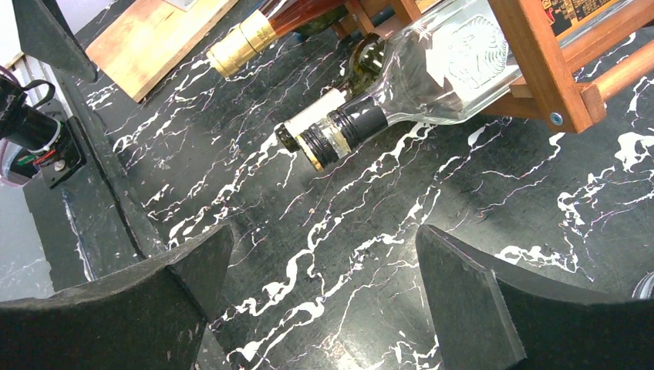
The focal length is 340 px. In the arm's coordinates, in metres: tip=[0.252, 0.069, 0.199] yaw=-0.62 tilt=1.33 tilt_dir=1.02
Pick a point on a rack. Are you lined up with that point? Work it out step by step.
Rack: at (559, 100)
Where the gripper would land if lowered vertically: (380, 290)
Offset right in the picture ≈ 0.116 m
Offset up in the picture ≈ 0.061 m
Picture right, in the arm's axes = (cos(yaw), sin(yaw)) = (cos(-0.62), sin(-0.62)) = (0.814, -0.581)
Picture up, in the arm's axes = (-sin(yaw), cos(yaw)) = (0.581, 0.814)
Move = offset right * picture right + offset up * picture up = 0.116 * (0.814, -0.581) + 0.061 * (0.581, 0.814) = (0.130, -0.018) m
Target = tip + move = (0.252, 0.069) + (0.130, -0.018) = (0.382, 0.051) m
Length of the move = sqrt(0.130^2 + (-0.018)^2) = 0.131 m
Lined up (within 0.02 m)? 0.131 >= 0.02, so no
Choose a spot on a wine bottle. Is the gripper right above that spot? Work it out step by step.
Wine bottle: at (291, 17)
Where the gripper would land if lowered vertically: (380, 290)
Offset right in the picture ≈ -0.041 m
Offset up in the picture ≈ 0.216 m
Picture right, in the arm's axes = (cos(yaw), sin(yaw)) = (cos(-0.62), sin(-0.62)) = (0.814, -0.581)
Picture up, in the arm's axes = (-sin(yaw), cos(yaw)) = (0.581, 0.814)
Move = offset right * picture right + offset up * picture up = -0.041 * (0.814, -0.581) + 0.216 * (0.581, 0.814) = (0.092, 0.200) m
Target = tip + move = (0.252, 0.069) + (0.092, 0.200) = (0.344, 0.269) m
Length of the move = sqrt(0.092^2 + 0.200^2) = 0.220 m
Lined up (within 0.02 m)? 0.220 >= 0.02, so no
